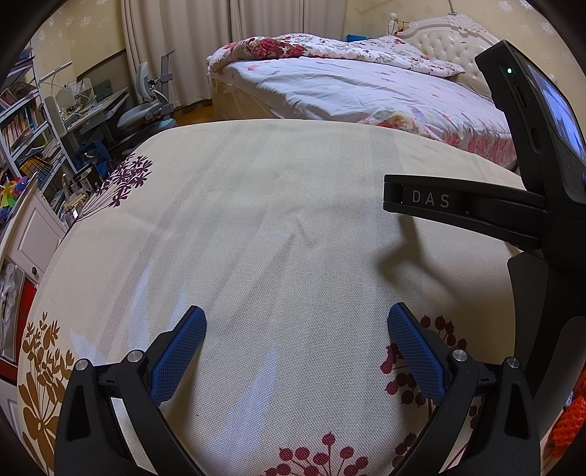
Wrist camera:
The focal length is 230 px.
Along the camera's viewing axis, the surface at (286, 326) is 11 cm out.
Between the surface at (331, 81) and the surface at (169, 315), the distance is 55 cm.
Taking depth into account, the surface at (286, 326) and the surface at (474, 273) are 13 cm apart.
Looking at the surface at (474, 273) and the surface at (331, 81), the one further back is the surface at (331, 81).
